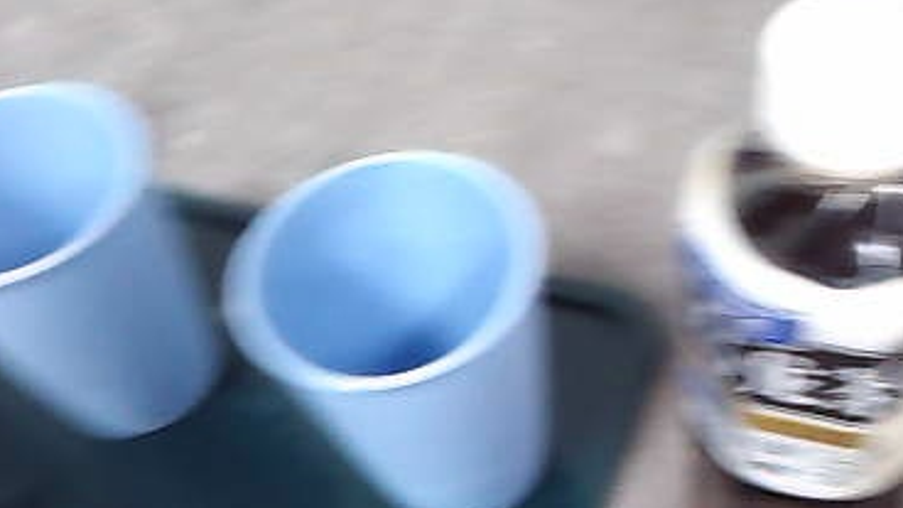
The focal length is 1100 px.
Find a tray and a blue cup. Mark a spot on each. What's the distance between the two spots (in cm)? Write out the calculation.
Tray: at (234, 506), depth ≈ 39.1 cm
Blue cup: at (386, 285), depth ≈ 36.1 cm
Difference in the image plane ≈ 9.5 cm
Depth difference = 39.1 − 36.1 = 3.0 cm
Straight-line distance = √(difference in the image plane² + depth difference²) = √(9.5² + 3.0²) = 10.0 cm
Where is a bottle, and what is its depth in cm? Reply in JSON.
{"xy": [845, 224], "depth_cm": 20.4}
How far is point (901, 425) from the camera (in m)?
0.24
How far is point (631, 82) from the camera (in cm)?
49.3
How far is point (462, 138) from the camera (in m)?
0.49
